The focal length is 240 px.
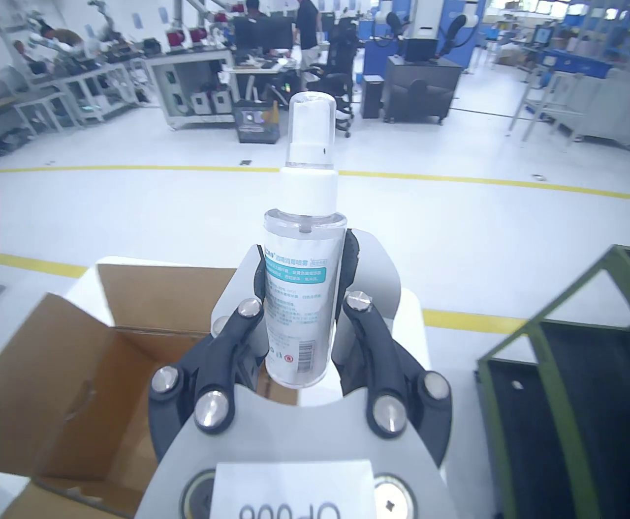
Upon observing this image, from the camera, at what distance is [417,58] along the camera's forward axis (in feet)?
9.216

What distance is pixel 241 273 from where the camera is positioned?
0.348 feet

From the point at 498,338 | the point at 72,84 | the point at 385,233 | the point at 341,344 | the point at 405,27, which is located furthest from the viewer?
the point at 72,84

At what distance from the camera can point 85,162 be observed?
272.7cm

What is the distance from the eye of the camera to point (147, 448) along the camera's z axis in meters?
0.404

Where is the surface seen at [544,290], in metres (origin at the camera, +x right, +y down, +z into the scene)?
(1.418, 0.231, 1.275)

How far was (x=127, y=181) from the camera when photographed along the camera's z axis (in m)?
2.345

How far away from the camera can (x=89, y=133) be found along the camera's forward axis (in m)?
3.480

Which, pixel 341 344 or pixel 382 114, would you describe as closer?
pixel 341 344

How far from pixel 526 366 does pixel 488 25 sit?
24.122 ft

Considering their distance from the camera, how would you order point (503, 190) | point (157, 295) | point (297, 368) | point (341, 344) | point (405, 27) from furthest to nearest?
point (405, 27) → point (503, 190) → point (157, 295) → point (297, 368) → point (341, 344)

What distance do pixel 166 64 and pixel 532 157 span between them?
4502 mm

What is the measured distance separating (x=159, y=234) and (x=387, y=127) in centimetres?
302.9

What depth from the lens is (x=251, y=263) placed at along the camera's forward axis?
111mm

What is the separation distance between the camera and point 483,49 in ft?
16.615

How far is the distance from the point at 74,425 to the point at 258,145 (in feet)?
9.647

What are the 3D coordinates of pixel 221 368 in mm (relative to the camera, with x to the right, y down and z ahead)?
(-24, 34, 67)

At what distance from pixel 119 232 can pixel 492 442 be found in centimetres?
254.3

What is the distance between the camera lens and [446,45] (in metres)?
2.679

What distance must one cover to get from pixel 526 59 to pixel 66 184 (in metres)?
8.661

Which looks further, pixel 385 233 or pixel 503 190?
pixel 503 190

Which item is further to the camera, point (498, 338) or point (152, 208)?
point (152, 208)

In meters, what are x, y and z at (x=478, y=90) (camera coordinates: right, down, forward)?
(3.455, -3.207, 4.307)
